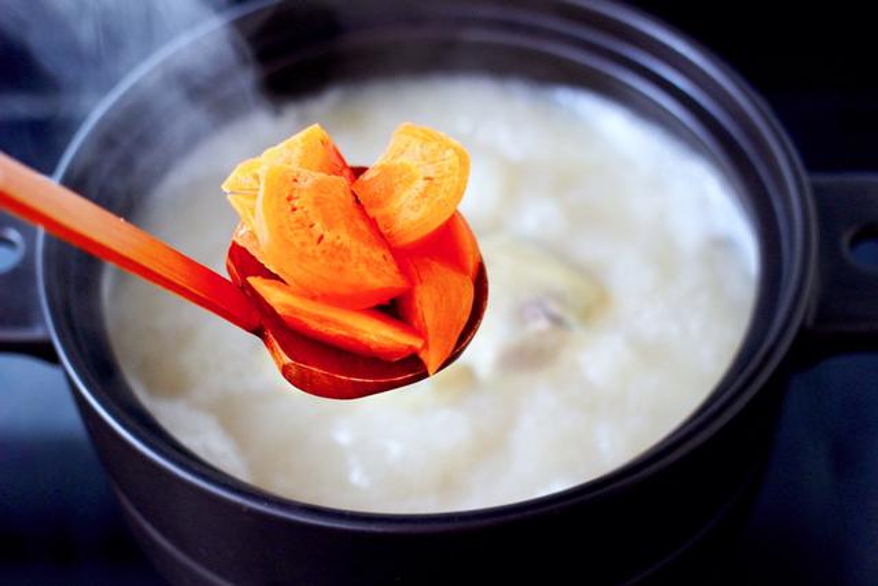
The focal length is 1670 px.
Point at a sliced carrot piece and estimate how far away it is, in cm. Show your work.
Pixel: (340, 323)
Edge pixels: (247, 282), (419, 349)
Size in the image = √((419 − 247)² + (349 − 282)²) = 185 px
Physical size ≈ 4.2 cm
Distance = focal length × physical size ÷ size in the image = 1670 × 4.2 ÷ 185 = 37.9 cm
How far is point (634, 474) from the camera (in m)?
0.38
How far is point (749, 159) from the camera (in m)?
0.47
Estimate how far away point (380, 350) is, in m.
0.39
